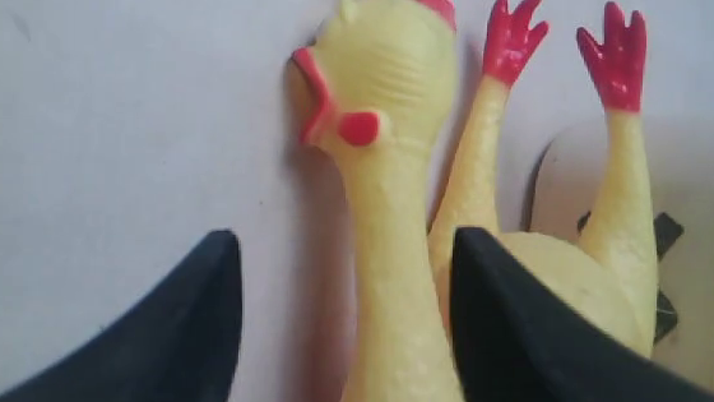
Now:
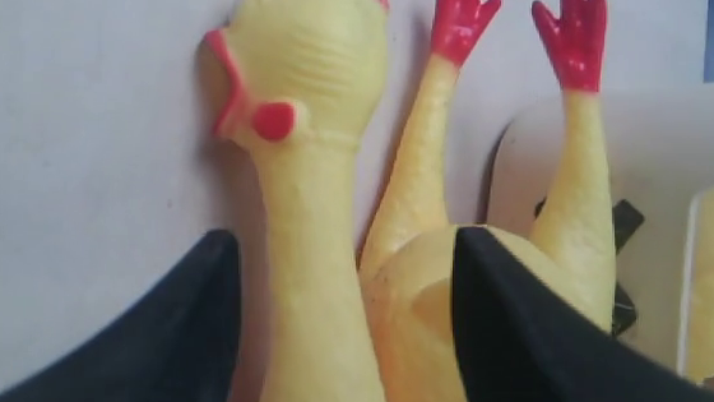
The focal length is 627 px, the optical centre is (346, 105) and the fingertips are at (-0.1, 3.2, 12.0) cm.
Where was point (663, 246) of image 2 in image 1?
[702, 257]
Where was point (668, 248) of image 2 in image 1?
[706, 257]
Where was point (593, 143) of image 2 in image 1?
[636, 159]
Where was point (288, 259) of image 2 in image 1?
[373, 250]
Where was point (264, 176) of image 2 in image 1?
[348, 177]
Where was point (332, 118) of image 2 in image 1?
[409, 126]
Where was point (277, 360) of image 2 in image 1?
[363, 340]
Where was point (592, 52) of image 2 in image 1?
[633, 75]
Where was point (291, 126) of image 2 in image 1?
[376, 133]
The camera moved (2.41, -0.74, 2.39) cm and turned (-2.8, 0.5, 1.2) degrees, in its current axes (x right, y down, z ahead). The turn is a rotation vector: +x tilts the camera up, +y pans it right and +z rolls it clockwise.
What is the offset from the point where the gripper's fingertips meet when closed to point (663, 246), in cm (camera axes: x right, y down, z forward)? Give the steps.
Match in image 1: (702, 257)
Lens distortion: small
With the camera's turn undone = (702, 257) rotated by (2.8, -0.5, -1.2) degrees = (694, 217)
Shift in x = 694 − 663 = 31 px
Pixels from centre = 694 − 346 = 348 px
Depth = (focal length × move right − pixels from centre × move ahead) / shift = (627 × 2.41 − 348 × 2.39) / 31 = (1511.07 − 831.72) / 31 = 679.35 / 31 = 21.9 cm
Right of the camera ≈ 10.9 cm
Down from the camera ≈ 4.9 cm
From the fingertips = (right, down, depth) − fingertips = (10.9, 4.9, 21.9) − (-0.1, 3.2, 12.0) = (11.0, 1.7, 9.9) cm
Between the fingers? no
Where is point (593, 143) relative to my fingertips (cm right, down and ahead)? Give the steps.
Match in image 1: (636, 159)
Lens distortion: small
With the camera's turn undone = (636, 159) rotated by (2.8, -0.5, -1.2) degrees = (629, 122)
Shift in x = 629 − 593 = 36 px
Pixels from centre = 629 − 346 = 283 px
Depth = (focal length × move right − pixels from centre × move ahead) / shift = (627 × 2.41 − 283 × 2.39) / 36 = (1511.07 − 676.37) / 36 = 834.7 / 36 = 23.2 cm
Right of the camera = (x − centre x) × depth / focal length = (593 − 346) × 23.2 / 627 = 9.1 cm
Down from the camera = (y − centre y) × depth / focal length = (143 − 105) × 23.2 / 627 = 1.4 cm
From the fingertips = (right, down, depth) − fingertips = (9.1, 1.4, 23.2) − (-0.1, 3.2, 12.0) = (9.2, -1.8, 11.2) cm
Between the fingers? no
